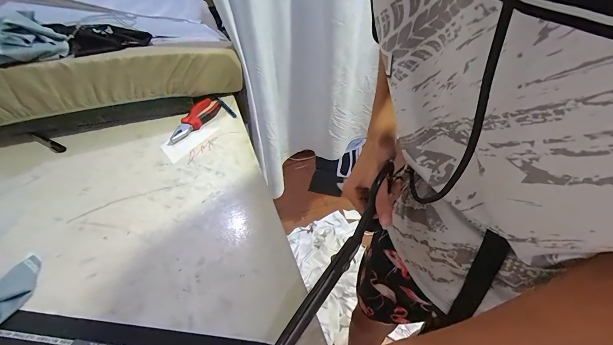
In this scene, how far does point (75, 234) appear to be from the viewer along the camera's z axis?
1.449 feet

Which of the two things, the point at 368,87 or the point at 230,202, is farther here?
the point at 368,87

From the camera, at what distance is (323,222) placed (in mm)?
1422

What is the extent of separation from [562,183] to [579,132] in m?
0.04

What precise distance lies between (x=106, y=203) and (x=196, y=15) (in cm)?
125.4

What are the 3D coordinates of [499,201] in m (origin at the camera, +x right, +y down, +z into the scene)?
(0.162, 0.024, 0.240)

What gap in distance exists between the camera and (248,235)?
419 mm

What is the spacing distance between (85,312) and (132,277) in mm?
58

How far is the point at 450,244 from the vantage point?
343 mm

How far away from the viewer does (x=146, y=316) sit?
34.5 centimetres

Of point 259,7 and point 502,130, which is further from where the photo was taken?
point 259,7

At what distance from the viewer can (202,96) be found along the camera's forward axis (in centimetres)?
67.3

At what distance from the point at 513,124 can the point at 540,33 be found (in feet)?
0.19

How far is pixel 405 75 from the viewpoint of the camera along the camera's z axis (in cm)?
27.0

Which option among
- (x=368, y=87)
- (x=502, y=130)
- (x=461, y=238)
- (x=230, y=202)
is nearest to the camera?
(x=502, y=130)

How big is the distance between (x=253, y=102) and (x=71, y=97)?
38.7 cm

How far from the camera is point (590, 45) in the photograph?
138 mm

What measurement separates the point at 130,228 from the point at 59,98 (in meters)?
0.35

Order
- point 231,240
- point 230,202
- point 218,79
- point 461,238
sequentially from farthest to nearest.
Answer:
point 218,79, point 230,202, point 231,240, point 461,238

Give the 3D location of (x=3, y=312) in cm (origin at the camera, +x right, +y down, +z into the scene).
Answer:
(-37.4, 17.3, 35.3)

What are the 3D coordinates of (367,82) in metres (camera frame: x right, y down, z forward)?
(0.221, -0.327, 1.039)

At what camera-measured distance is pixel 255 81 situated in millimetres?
747

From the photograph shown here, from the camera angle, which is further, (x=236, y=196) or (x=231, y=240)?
(x=236, y=196)
